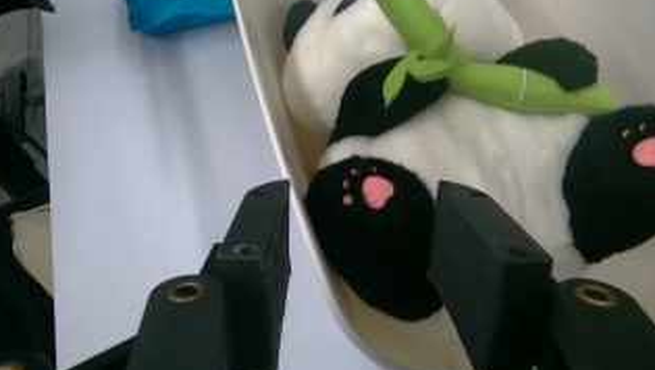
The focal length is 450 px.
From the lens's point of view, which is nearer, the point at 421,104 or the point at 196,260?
the point at 421,104

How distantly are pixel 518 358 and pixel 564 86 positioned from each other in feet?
0.524

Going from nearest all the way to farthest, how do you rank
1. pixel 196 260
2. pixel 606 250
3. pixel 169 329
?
1. pixel 169 329
2. pixel 606 250
3. pixel 196 260

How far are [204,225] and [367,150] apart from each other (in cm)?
17.0

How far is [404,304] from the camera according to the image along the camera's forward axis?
0.163m

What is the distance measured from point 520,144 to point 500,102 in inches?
0.81

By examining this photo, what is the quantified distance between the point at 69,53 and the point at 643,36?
0.457 m

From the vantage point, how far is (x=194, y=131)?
1.188 ft

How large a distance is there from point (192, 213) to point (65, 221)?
103 mm

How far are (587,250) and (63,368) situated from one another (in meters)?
0.308

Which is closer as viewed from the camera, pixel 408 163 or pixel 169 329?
pixel 169 329

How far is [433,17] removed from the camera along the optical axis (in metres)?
0.186

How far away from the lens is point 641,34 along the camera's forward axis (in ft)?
0.734

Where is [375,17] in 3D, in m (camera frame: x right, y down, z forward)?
(0.023, -0.082, 0.221)

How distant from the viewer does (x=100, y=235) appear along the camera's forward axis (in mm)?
329

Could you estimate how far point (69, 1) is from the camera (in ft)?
1.532

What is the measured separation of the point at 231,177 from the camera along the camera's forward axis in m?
0.336

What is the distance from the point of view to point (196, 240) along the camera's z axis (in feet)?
1.036

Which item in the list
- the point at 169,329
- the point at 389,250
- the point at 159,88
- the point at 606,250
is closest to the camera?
the point at 169,329

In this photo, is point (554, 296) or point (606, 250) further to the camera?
point (606, 250)

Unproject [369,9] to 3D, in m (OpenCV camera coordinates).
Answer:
(0.021, -0.088, 0.225)

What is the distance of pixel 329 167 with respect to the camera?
0.169m

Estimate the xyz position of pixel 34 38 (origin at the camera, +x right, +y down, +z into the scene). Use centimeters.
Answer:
(-99.7, -49.9, 150.1)
